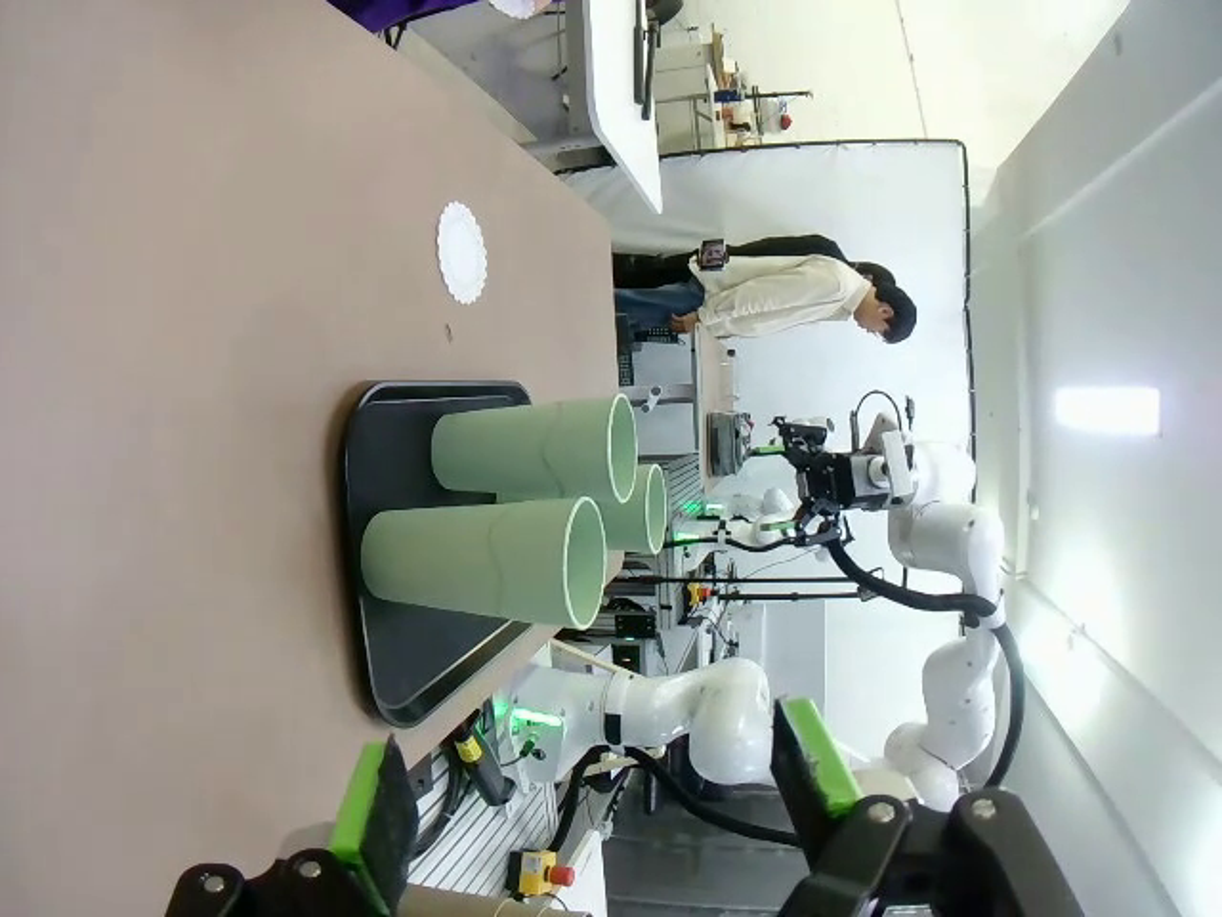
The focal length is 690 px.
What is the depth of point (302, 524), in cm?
41.2
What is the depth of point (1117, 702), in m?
2.742
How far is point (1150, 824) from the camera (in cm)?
222.2
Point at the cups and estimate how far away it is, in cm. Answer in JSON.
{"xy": [487, 558], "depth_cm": 41.9}
